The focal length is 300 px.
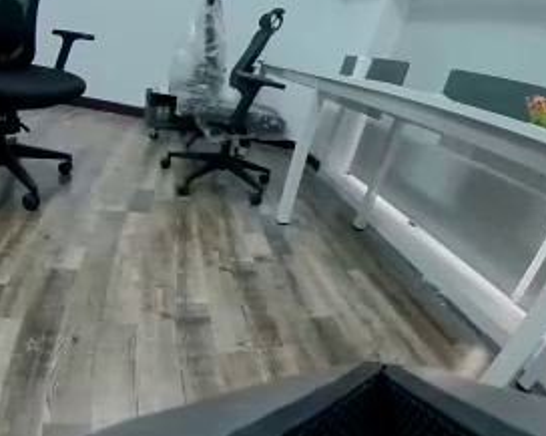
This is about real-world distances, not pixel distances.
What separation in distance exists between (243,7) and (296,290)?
2566 mm

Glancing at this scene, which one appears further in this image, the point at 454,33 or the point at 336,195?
the point at 336,195

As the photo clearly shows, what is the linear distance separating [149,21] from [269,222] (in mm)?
2163

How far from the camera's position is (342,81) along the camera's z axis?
1.05m

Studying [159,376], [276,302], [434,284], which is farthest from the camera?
[434,284]

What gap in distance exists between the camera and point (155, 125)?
252.2cm

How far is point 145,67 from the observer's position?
2594 mm

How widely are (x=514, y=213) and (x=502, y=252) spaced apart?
0.659 ft

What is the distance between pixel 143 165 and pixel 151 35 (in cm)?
141.4

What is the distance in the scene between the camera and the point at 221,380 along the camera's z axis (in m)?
0.72

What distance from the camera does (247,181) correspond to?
174.1cm

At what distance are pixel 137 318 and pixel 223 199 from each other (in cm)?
92.9

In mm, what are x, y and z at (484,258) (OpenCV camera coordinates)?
(1040, 210, 1259)

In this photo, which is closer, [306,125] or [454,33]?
[306,125]

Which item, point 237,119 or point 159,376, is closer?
point 159,376

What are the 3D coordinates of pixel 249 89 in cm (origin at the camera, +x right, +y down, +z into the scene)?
(-13.0, -60.4, 143.4)

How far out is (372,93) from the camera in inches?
34.89

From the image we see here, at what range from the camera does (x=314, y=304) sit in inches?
41.50

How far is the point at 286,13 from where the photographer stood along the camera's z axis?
2.58 meters

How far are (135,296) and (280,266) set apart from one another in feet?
1.77

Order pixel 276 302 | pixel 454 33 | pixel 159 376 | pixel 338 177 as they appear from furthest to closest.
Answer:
pixel 338 177
pixel 454 33
pixel 276 302
pixel 159 376

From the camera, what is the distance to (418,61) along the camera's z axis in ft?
6.10

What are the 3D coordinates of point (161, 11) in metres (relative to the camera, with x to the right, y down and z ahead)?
(-1.043, -1.707, 2.397)
